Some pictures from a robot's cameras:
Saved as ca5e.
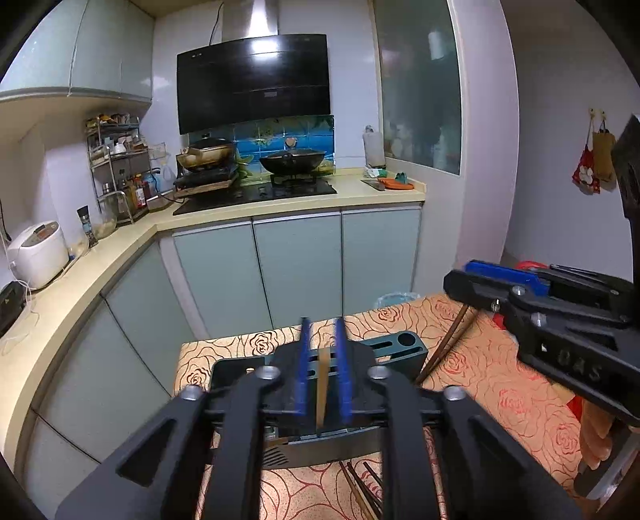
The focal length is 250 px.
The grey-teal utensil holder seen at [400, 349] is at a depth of 22.2 centimetres.
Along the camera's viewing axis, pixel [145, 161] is 111.0 centimetres out.
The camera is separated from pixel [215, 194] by 115.5 centimetres.
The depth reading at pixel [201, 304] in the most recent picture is 110.8 centimetres.
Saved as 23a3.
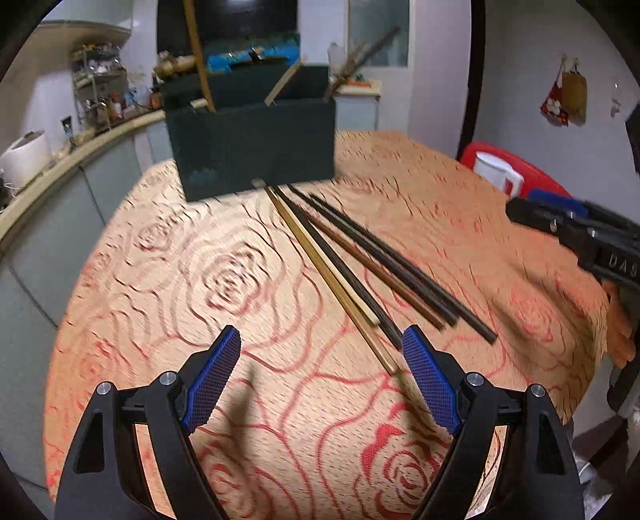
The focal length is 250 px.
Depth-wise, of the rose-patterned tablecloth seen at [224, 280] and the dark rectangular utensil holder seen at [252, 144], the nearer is the rose-patterned tablecloth.
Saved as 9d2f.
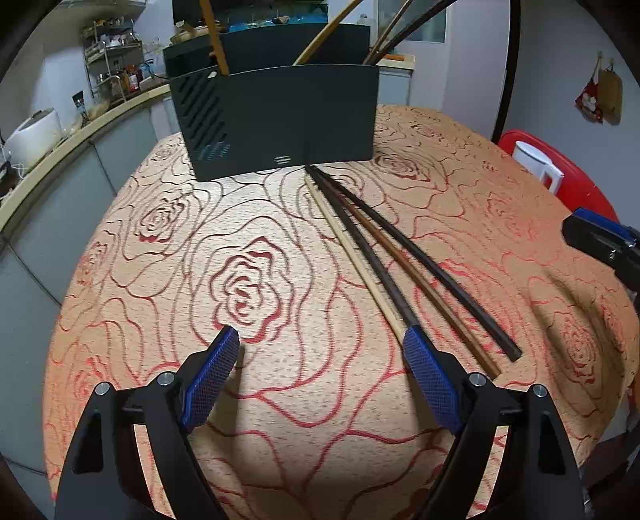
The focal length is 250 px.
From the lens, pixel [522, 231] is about 18.7 centimetres away.
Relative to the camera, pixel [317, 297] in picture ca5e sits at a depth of 118.3 centimetres.
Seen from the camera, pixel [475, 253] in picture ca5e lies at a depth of 86.1 centimetres.
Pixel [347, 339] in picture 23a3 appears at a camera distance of 15.2 centimetres.
